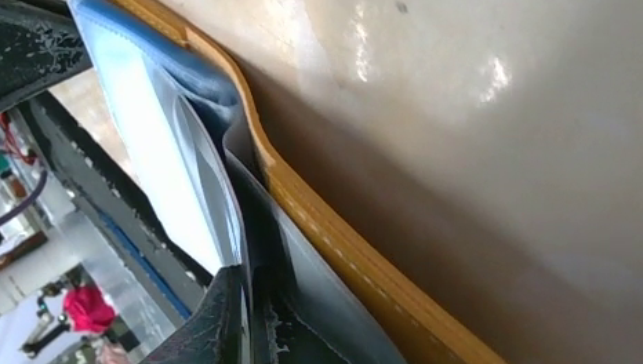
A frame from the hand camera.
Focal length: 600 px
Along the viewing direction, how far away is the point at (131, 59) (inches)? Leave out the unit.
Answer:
5.3
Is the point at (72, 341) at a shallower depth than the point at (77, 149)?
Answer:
No
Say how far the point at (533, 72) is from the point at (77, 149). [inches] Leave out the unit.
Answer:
12.6
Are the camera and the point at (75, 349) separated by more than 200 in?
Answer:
No
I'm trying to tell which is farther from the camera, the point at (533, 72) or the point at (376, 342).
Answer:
point at (376, 342)
